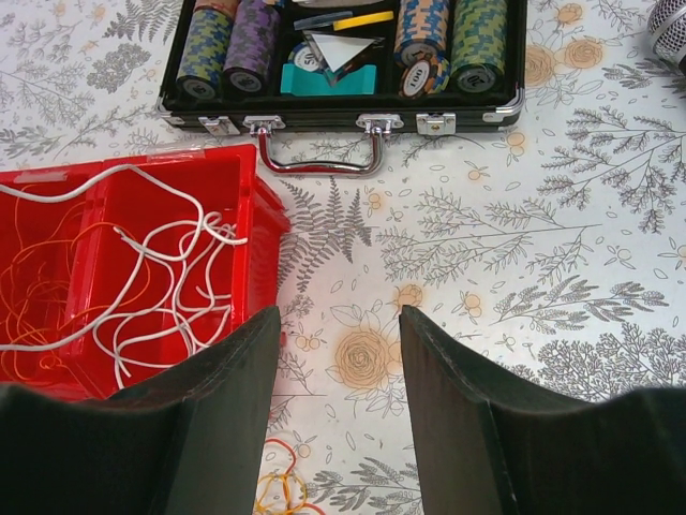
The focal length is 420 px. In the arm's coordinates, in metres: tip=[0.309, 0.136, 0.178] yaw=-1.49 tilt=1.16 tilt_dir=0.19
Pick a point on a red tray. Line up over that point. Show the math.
Red tray: at (81, 274)
Spot straight below the gripper: (395, 349)
Gap right in the picture ≈ -0.201 m
Gap up in the picture ≈ 0.046 m
Picture right, in the arm's axes = (cos(yaw), sin(yaw)) = (cos(-1.49), sin(-1.49)) = (0.081, -0.997)
Picture up, in the arm's axes = (-sin(yaw), cos(yaw)) = (0.997, 0.081)
Move = gap right * picture right + gap up * picture up = -0.201 * (0.081, -0.997) + 0.046 * (0.997, 0.081) = (0.030, 0.204) m
New position = tip + move = (0.309, 0.136) + (0.030, 0.204) = (0.339, 0.340) m
Length of the move = sqrt(0.030^2 + 0.204^2) = 0.206 m
Lined up before moving (within 0.02 m)? 0.206 >= 0.02, so no
